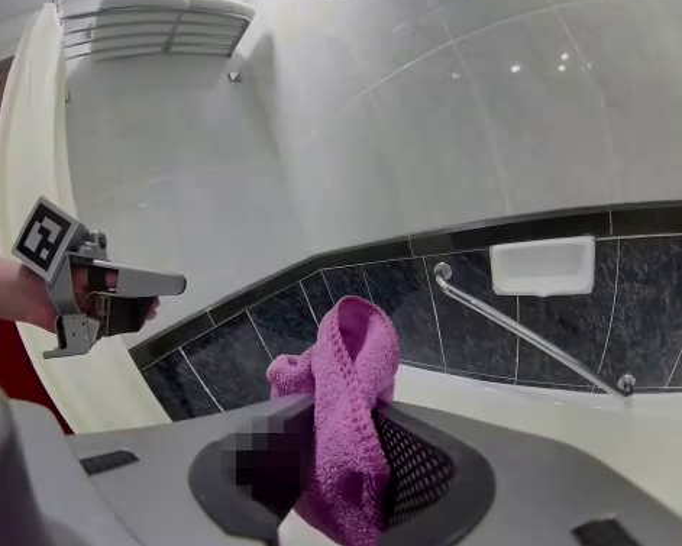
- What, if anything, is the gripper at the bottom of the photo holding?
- The gripper is holding a pink cloth.
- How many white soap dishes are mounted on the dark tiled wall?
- There is one white soap dish on the dark tiled wall.
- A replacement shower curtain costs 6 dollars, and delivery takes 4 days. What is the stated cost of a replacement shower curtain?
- 6 dollars
- How far off is the cloth at 354,403 from whoever took this picture, in centimetres? No need to be exact. Don't use digits.
- eight centimetres
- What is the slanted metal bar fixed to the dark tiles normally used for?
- Holding on to for support
